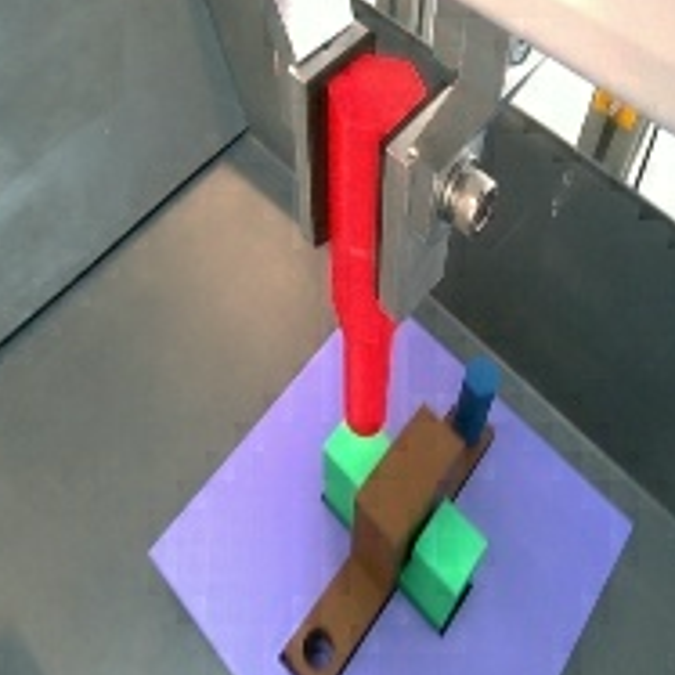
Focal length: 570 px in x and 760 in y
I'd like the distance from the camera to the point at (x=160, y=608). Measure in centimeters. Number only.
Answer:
39.8
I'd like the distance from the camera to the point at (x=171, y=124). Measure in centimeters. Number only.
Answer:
56.9
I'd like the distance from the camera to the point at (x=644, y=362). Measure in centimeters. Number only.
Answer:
39.1
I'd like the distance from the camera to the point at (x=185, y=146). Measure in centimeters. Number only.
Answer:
57.8
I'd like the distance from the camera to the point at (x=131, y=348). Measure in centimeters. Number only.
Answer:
49.4
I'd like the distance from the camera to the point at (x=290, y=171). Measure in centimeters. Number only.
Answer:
58.9
